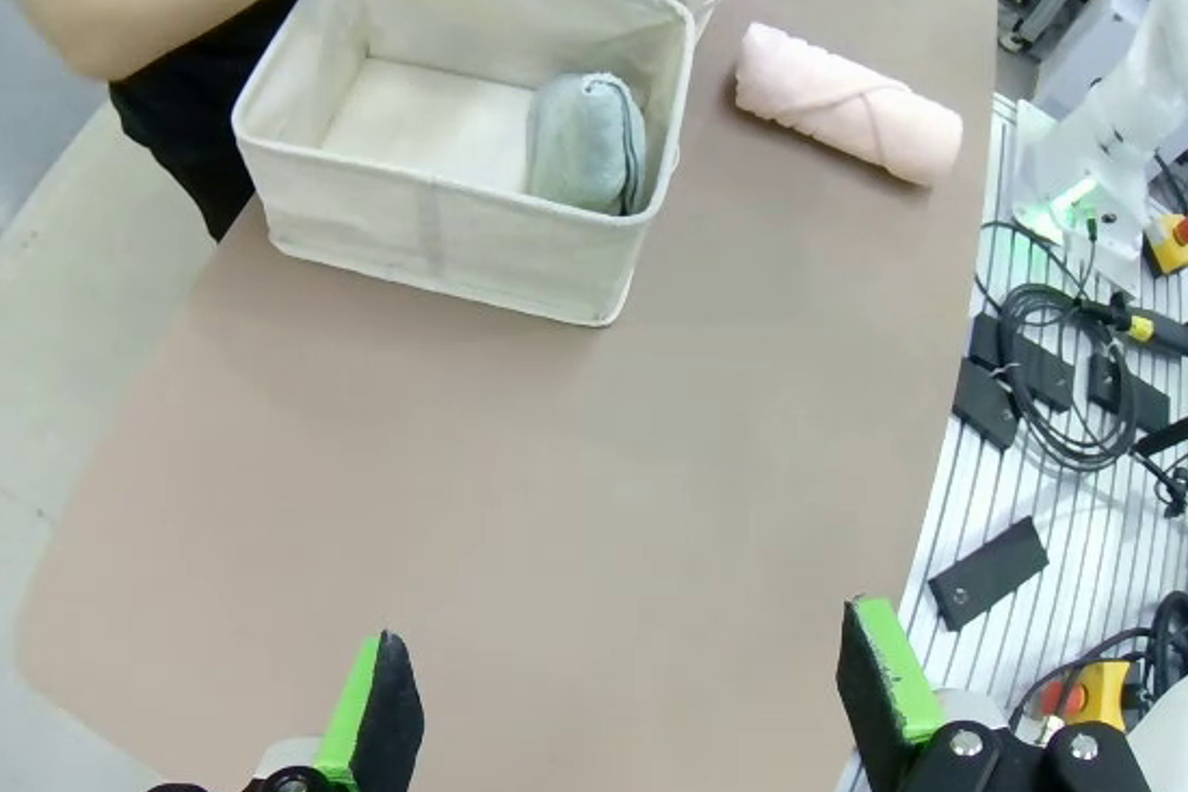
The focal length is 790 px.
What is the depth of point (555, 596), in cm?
52.3
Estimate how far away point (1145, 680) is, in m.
0.64
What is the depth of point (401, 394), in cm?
55.6
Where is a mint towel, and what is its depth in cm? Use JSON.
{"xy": [591, 133], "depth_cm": 46.9}
